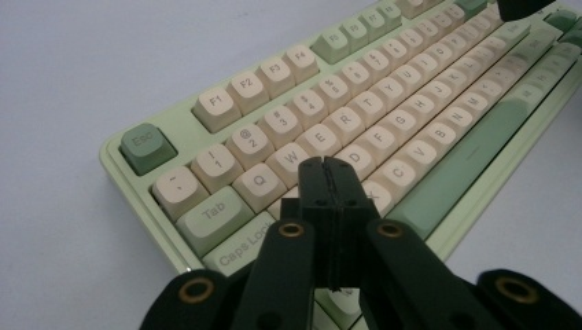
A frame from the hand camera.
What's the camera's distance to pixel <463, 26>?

approximately 213 mm

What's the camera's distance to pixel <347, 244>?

approximately 73 mm

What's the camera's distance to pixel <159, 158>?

approximately 132 mm

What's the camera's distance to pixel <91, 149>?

approximately 170 mm

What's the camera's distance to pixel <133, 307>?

approximately 127 mm

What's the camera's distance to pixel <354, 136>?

approximately 154 mm

